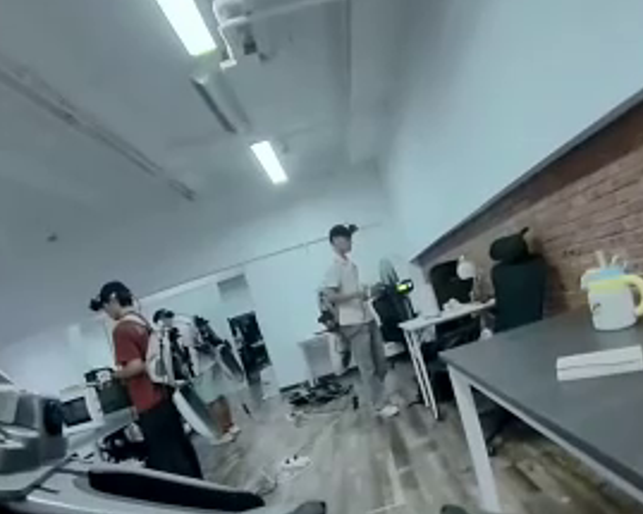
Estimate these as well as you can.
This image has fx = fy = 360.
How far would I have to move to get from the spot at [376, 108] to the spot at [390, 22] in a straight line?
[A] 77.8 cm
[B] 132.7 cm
B

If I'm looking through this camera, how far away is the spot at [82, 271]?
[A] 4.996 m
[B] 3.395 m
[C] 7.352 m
A

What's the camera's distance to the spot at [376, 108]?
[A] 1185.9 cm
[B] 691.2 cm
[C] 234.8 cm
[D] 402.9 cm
D

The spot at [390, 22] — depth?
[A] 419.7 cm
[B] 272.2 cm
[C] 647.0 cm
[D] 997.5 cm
B

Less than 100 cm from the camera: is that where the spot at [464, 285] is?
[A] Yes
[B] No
B

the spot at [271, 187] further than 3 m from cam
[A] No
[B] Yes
B

